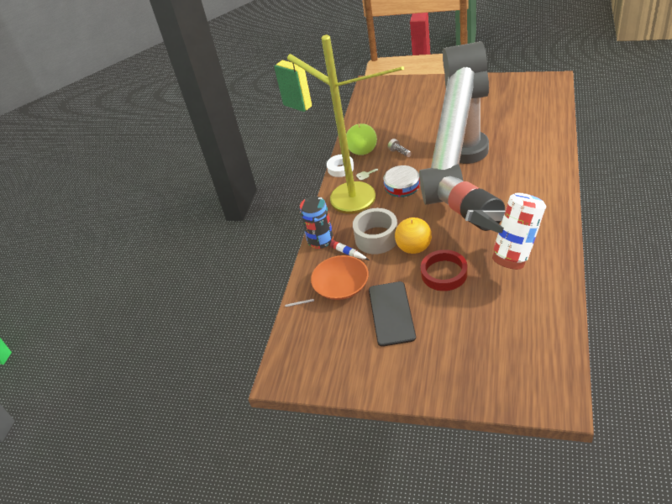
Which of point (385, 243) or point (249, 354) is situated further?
point (249, 354)

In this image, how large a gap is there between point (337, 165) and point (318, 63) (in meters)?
2.352

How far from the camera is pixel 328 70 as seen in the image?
1.392 meters

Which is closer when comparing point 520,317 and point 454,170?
point 520,317

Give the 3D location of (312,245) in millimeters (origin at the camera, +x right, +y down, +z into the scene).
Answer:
(-53, -14, 1530)

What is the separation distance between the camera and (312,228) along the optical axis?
58.51 inches

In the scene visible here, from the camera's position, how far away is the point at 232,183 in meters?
2.896

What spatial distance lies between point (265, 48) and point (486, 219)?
10.340 feet

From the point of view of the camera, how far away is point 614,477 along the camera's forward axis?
77.86 inches

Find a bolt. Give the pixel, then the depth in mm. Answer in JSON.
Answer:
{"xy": [397, 147], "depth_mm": 1727}

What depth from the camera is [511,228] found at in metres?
1.285

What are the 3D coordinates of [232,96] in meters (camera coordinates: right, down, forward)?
(-0.577, -0.866, 3.810)

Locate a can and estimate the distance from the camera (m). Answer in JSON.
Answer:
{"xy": [401, 181], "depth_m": 1.605}

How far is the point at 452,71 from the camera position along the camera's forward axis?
1.523 metres

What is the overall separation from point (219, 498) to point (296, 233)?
118.5 cm

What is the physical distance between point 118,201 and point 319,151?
989mm

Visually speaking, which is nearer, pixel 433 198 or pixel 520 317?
pixel 520 317

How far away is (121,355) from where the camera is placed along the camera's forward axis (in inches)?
101.63

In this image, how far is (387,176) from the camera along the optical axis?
5.336 ft
